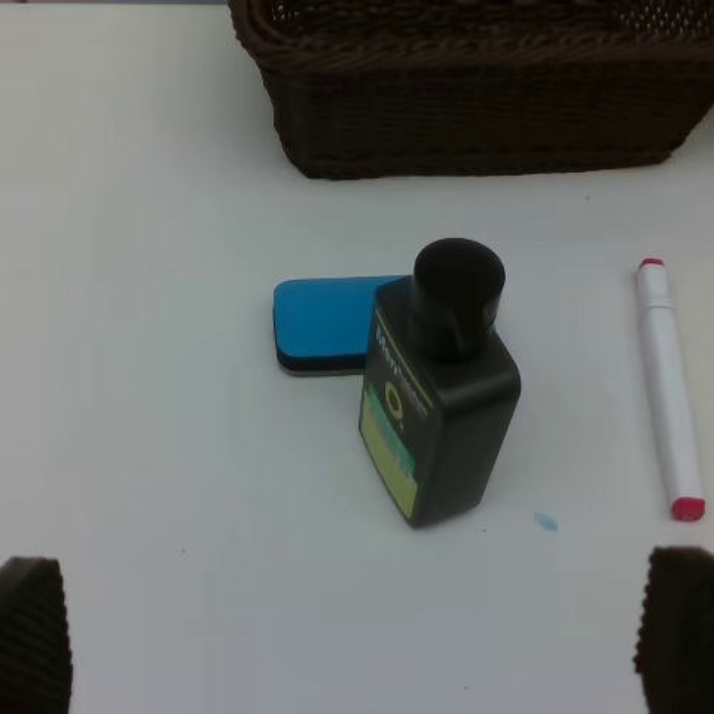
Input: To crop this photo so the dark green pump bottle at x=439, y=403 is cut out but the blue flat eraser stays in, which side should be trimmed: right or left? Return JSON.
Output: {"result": "right"}
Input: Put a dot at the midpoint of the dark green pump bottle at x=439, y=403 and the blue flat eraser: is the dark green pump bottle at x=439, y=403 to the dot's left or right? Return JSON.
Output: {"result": "right"}
